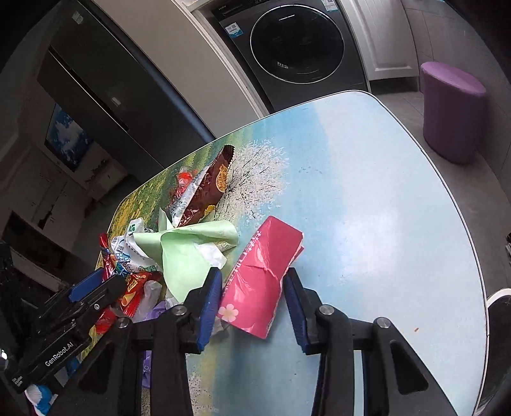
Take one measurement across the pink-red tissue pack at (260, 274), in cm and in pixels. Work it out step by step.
True size ~ 3.0 cm
Opposite edges: (235, 264), (282, 283)
Size in pixels = sqrt((282 - 235)**2 + (283 - 264)**2) = 51 px
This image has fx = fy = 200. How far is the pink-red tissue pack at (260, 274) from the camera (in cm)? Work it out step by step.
Depth = focal length * true size / size in pixels = 200 * 3.0 / 51 = 11.8 cm
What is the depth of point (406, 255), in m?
0.096
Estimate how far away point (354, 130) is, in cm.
16.8
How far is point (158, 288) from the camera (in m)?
0.181
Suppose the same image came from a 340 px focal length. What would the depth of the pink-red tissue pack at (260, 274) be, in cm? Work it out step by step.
Depth = focal length * true size / size in pixels = 340 * 3.0 / 51 = 20.0 cm
